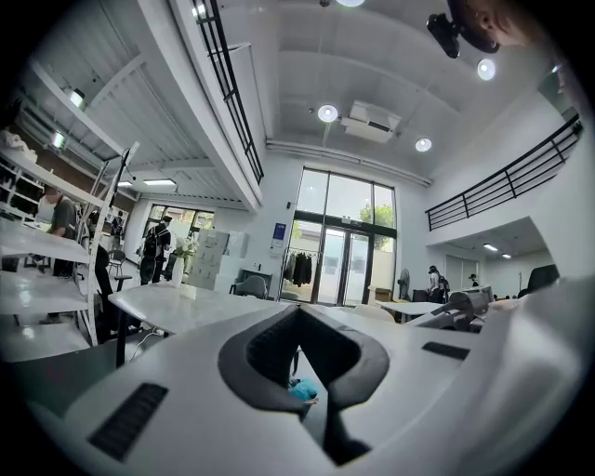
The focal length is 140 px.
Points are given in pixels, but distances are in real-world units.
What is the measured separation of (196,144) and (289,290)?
399.9cm

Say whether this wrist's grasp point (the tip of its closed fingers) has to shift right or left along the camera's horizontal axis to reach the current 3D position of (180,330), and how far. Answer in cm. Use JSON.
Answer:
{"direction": "left", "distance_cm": 42.7}

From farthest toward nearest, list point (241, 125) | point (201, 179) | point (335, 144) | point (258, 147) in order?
point (335, 144) > point (258, 147) > point (201, 179) > point (241, 125)

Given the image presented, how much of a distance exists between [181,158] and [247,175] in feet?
4.821

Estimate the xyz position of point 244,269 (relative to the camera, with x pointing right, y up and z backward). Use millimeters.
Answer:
(-1387, -805, -3461)

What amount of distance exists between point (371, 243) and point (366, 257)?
48.8 centimetres

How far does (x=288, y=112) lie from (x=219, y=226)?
4.279 m

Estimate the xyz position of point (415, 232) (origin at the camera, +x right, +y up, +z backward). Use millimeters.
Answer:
(4138, 183, -4130)

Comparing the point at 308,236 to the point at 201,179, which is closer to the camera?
the point at 201,179

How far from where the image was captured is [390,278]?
13.332ft

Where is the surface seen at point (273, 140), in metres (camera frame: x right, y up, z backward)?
(-0.792, 3.218, -4.079)

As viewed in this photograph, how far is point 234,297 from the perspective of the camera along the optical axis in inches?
38.09

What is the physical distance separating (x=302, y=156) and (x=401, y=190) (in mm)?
3892

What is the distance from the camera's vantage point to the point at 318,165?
460.0cm

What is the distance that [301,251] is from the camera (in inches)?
156.36

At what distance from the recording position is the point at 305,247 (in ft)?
13.498

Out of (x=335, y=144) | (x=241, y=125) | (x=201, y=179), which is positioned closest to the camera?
(x=241, y=125)

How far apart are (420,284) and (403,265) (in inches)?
42.17

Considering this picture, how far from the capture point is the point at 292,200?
13.786 ft

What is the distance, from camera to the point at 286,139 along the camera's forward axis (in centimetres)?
434.9

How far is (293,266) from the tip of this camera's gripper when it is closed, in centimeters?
350.0

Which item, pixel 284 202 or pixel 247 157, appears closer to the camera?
pixel 247 157

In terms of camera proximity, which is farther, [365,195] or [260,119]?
[365,195]

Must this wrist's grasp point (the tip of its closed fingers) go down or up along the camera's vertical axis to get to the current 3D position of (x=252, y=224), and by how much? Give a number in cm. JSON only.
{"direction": "up", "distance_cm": 44.7}

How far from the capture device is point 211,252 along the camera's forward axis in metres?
3.316

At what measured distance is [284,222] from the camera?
4029mm

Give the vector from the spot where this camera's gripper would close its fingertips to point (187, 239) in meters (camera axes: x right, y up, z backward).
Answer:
(-0.792, 0.044, -0.741)
